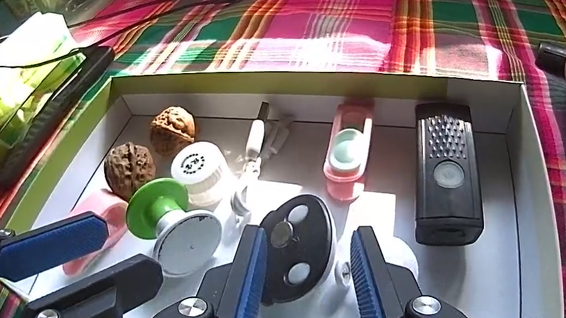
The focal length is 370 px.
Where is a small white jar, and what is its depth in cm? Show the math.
Pixel: (198, 167)
Endpoints: (187, 145), (217, 205)
Apparent size = sqrt((217 - 187)^2 + (205 - 145)^2) = 67 px
Actual size ≈ 3.4 cm
Distance from the camera = focal length * actual size / apparent size = 370 * 3.4 / 67 = 18.8 cm
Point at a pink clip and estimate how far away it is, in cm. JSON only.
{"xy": [348, 150], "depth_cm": 16.0}
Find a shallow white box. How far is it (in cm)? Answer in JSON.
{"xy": [535, 161], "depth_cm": 13.0}
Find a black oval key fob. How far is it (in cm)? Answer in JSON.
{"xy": [299, 257], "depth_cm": 13.3}
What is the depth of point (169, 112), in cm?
19.6
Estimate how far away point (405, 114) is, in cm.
18.2
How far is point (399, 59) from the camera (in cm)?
23.6
